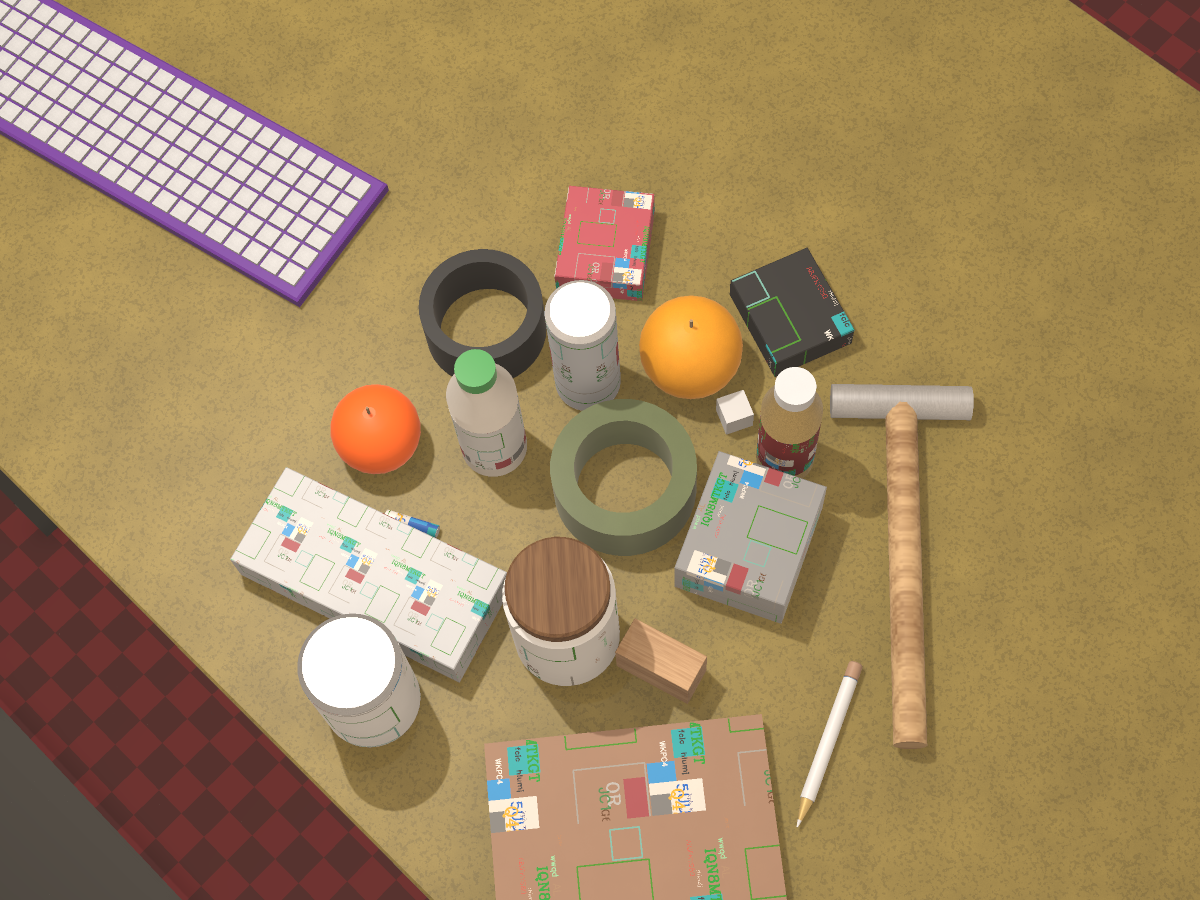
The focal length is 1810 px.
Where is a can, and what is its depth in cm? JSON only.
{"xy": [583, 343], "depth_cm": 133.6}
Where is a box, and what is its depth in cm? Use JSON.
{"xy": [791, 311], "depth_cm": 145.3}
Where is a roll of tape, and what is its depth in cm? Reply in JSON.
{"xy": [472, 278], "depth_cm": 148.2}
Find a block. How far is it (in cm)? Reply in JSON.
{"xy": [734, 412], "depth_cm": 142.7}
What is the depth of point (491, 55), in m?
1.588
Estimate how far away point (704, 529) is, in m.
1.365
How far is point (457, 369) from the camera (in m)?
1.310
